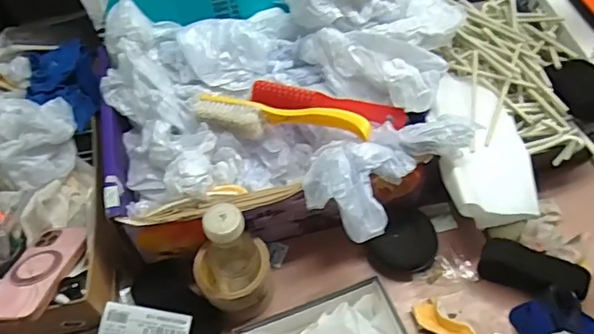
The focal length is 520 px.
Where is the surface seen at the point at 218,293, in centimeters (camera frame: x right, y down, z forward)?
(-9.1, 14.8, 60.7)

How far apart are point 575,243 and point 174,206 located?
0.51 m

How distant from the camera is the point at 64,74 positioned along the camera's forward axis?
716 mm

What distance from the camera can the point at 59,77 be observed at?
28.22 inches

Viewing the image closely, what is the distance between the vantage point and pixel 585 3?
2.536 feet

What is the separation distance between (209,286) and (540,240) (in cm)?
43.1

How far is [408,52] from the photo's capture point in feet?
2.10

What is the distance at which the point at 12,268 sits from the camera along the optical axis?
2.006ft

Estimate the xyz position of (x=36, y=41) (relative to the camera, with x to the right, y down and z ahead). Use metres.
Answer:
(-0.373, -0.180, 0.748)

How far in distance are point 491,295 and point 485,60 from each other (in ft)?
1.04

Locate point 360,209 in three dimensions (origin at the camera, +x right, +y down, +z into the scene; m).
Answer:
(0.068, 0.045, 0.553)

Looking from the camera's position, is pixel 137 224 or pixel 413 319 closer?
pixel 137 224

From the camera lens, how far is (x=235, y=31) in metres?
0.67

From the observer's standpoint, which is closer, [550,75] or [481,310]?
[481,310]

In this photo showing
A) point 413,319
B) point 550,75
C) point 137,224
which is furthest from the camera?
point 550,75

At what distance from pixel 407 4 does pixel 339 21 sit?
0.311 ft

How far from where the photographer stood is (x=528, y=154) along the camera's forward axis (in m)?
0.66

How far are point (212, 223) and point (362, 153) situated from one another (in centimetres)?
17.9

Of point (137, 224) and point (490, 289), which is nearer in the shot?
point (137, 224)

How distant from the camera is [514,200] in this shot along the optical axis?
25.70 inches

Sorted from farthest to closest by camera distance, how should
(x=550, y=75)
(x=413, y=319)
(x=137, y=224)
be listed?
(x=550, y=75) → (x=413, y=319) → (x=137, y=224)

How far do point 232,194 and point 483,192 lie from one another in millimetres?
317

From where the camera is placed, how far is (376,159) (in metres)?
0.57
